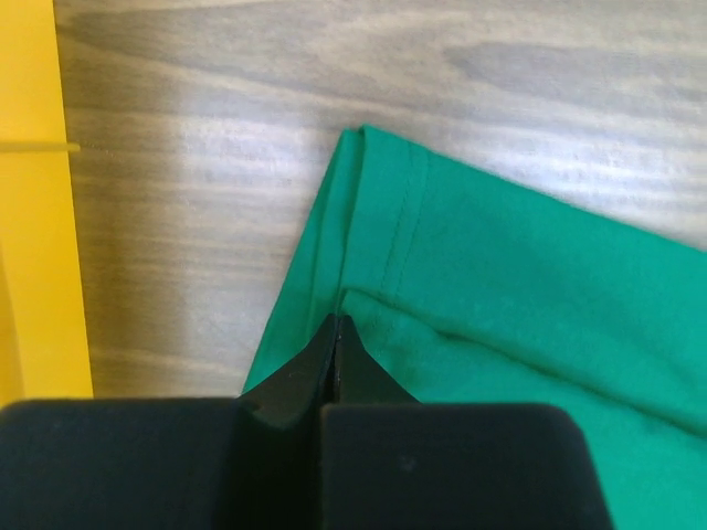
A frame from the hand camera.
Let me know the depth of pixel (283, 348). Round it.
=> 6 inches.
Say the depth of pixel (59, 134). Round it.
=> 5 inches.
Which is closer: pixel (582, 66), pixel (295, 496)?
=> Pixel (295, 496).
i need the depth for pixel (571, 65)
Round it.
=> 5 inches.
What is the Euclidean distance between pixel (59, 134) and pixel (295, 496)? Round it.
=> 5 inches.
